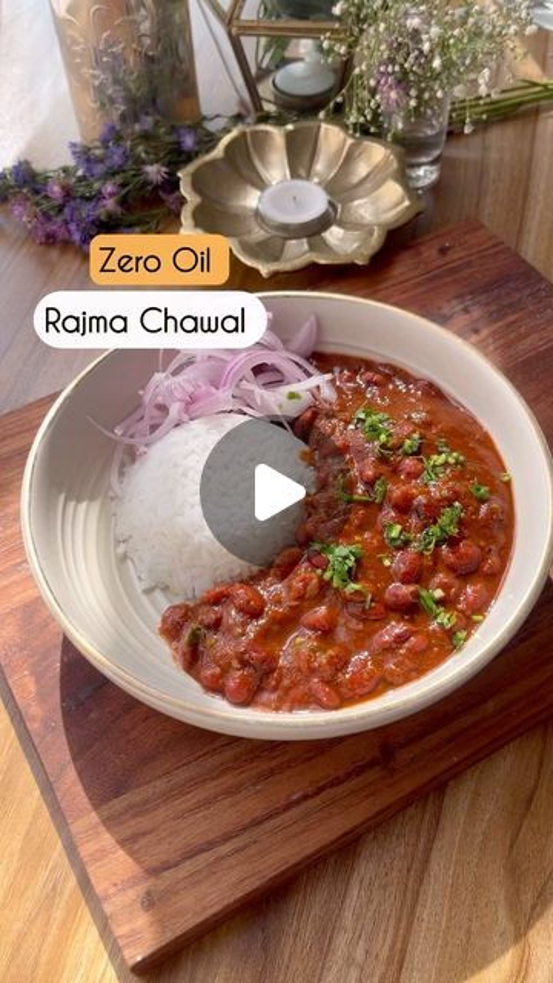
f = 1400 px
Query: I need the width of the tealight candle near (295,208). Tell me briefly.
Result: 42 millimetres wide.
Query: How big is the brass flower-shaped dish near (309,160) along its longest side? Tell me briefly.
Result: Roughly 138 millimetres at its longest.
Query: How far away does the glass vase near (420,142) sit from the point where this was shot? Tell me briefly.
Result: Approximately 847 millimetres.
